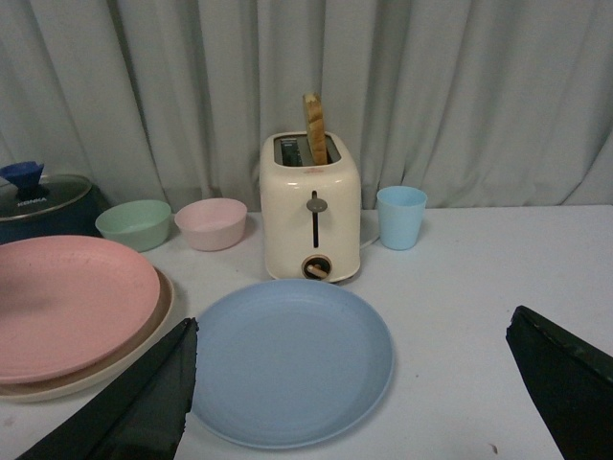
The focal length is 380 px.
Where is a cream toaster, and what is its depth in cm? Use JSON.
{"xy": [311, 201], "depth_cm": 44.6}
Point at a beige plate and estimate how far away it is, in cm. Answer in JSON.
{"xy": [116, 363], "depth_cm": 38.6}
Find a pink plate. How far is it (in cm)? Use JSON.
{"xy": [78, 294], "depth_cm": 51.2}
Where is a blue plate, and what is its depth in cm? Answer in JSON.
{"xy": [294, 363], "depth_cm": 40.9}
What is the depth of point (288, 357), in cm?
41.5
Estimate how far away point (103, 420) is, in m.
0.066
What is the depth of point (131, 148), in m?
0.641
